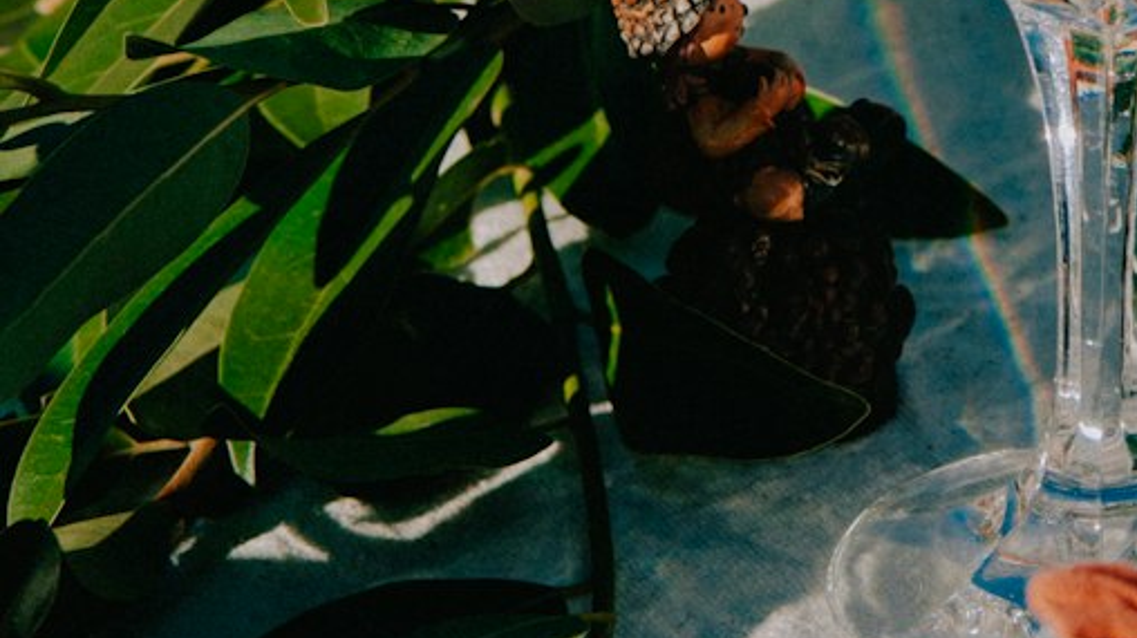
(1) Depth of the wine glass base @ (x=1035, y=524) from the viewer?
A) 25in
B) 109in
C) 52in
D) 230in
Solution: A
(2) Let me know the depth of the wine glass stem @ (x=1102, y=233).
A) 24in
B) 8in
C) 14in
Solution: A
